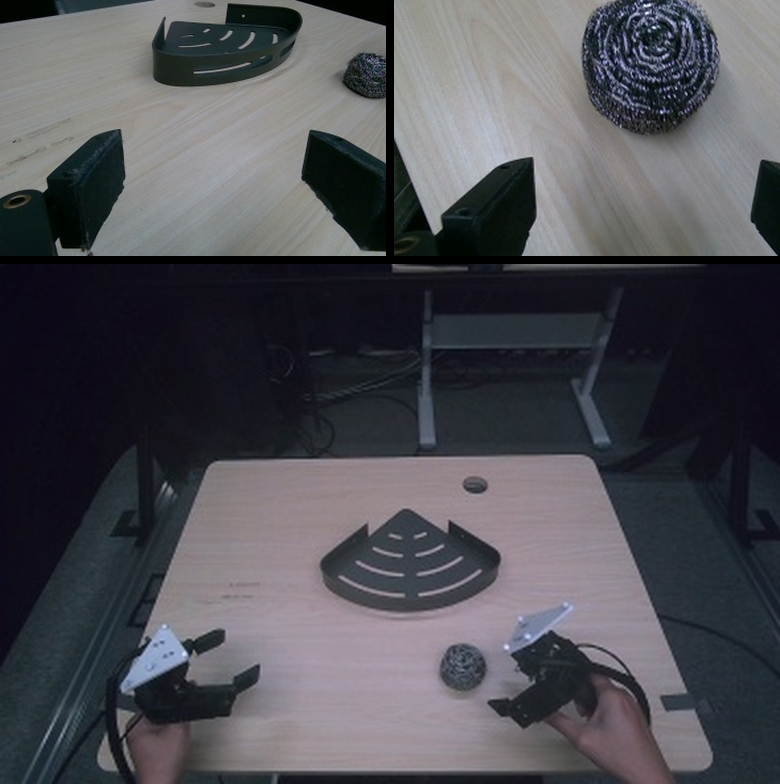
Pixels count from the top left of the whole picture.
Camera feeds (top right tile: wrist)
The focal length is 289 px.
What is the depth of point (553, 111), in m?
0.154
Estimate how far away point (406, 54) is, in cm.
16.7
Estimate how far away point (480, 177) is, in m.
0.148
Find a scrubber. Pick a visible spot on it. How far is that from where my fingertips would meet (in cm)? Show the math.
Where the fingertips would meet: at (638, 168), depth ~ 11.2 cm
Scrubber: at (651, 61), depth ~ 11.7 cm
Ahead = object depth - fingertip depth = 11.7 - 11.2 = 0.5 cm
Right of the fingertips ~ 0.6 cm
Down from the fingertips ~ -4.3 cm
Straight-line distance = sqrt(ahead**2 + right**2 + down**2) = sqrt(0.5**2 + 0.6**2 + (-4.3)**2) = 4.4 cm
